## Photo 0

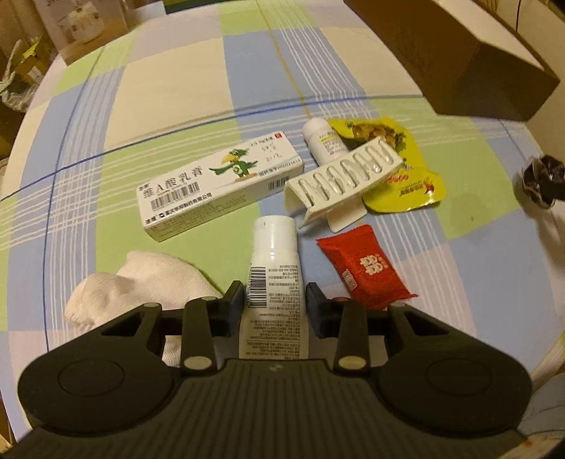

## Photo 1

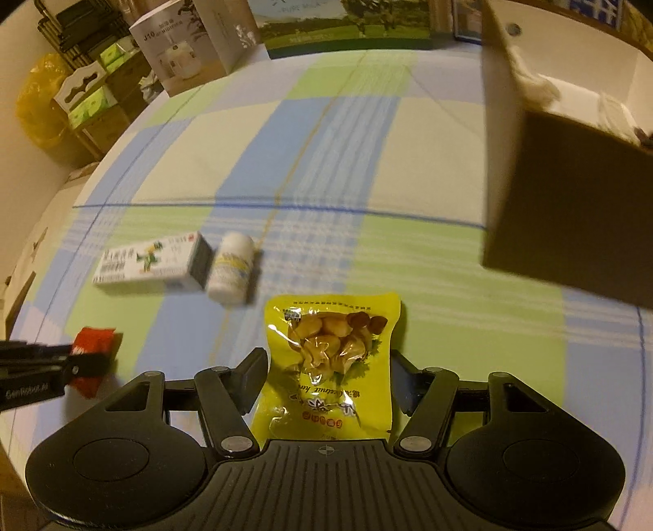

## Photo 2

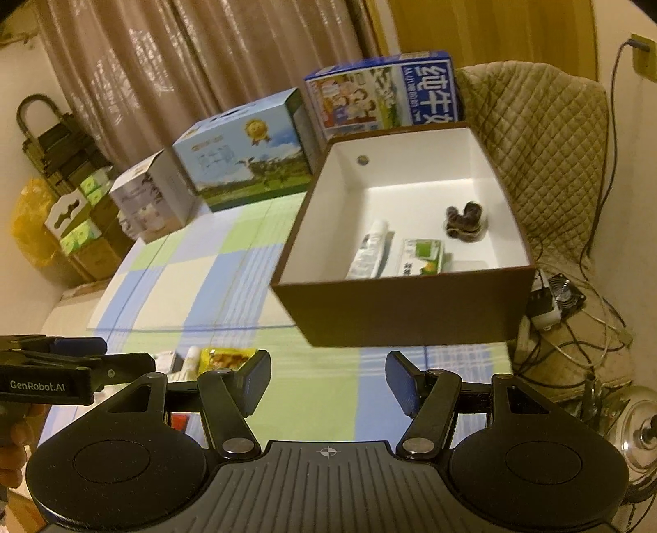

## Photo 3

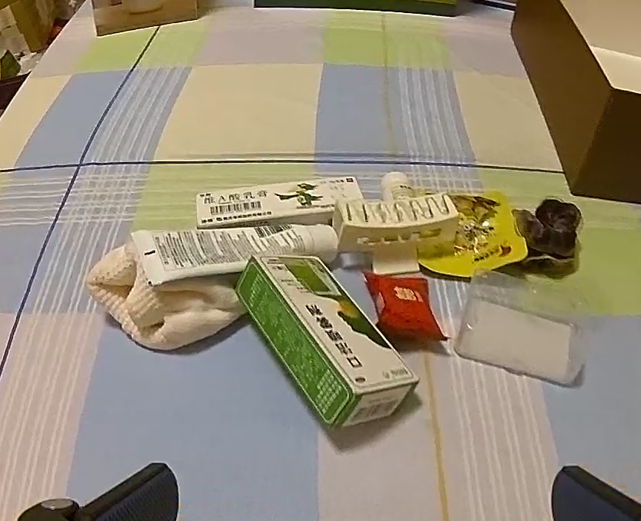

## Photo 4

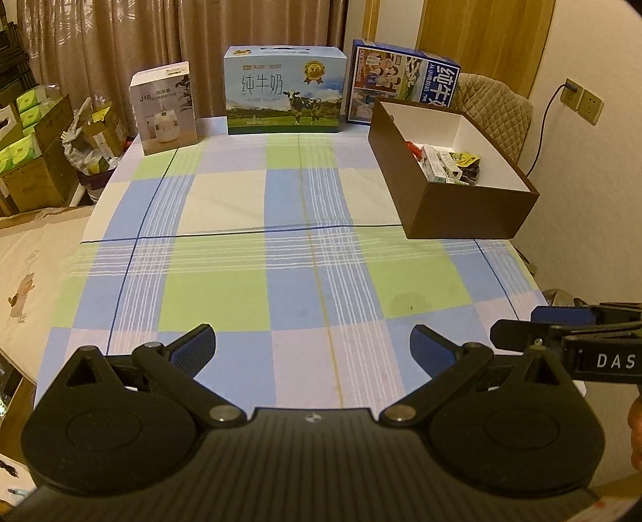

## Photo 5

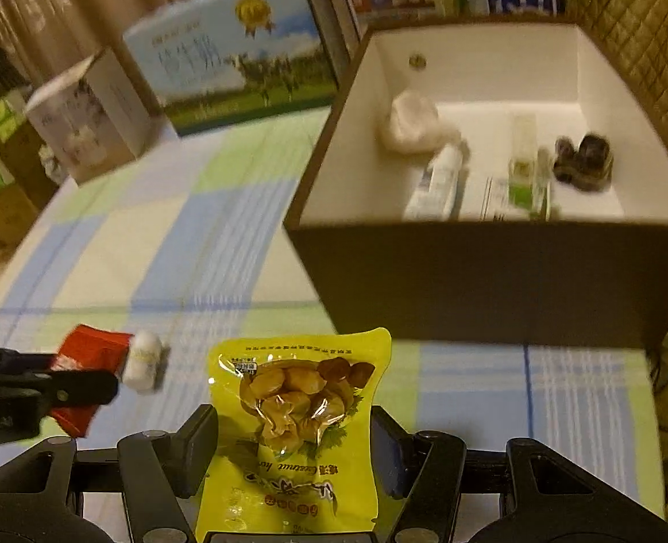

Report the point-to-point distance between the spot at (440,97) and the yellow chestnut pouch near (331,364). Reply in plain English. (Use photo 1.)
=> It's about 30.3 cm.
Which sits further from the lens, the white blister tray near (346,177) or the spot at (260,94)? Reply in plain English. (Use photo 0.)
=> The spot at (260,94) is further away.
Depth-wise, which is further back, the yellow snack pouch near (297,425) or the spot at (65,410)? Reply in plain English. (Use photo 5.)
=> The spot at (65,410) is more distant.
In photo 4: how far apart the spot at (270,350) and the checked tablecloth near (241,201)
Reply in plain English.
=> Around 28.1 cm, point to point.
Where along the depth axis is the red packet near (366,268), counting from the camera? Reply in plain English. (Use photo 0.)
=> Around 15.9 cm.
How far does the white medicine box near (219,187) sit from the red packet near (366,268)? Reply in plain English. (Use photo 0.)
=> My estimate is 11.3 cm.
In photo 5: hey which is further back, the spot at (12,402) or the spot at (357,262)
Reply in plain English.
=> It would be the spot at (357,262).
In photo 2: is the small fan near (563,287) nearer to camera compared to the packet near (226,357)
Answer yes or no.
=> No
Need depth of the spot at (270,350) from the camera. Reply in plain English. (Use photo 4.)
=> Its depth is about 33.9 cm.
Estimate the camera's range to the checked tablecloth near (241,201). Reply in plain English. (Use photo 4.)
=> Maybe 51.3 cm.
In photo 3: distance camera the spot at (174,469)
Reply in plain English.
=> Its depth is about 30.7 cm.
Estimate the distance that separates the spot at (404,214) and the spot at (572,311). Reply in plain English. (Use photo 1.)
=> They're about 13.7 cm apart.
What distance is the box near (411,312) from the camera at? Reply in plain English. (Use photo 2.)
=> Around 28.1 cm.
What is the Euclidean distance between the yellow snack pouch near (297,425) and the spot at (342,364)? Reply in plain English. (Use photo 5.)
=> Best guess: 2.8 cm.
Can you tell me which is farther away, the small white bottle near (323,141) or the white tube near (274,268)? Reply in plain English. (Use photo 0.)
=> That's the small white bottle.
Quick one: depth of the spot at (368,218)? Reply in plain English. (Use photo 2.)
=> 50.3 cm, roughly.
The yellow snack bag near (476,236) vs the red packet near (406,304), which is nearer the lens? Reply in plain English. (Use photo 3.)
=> The red packet is closer to the camera.
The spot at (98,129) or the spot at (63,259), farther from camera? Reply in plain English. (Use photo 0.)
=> The spot at (98,129), by depth.
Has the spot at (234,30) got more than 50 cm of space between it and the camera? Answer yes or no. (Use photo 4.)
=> Yes
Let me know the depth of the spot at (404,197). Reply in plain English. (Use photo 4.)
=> It's about 48.5 cm away.
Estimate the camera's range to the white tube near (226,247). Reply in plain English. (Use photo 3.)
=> The white tube near (226,247) sits about 37.0 cm away.
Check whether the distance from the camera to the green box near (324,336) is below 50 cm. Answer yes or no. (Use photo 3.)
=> Yes
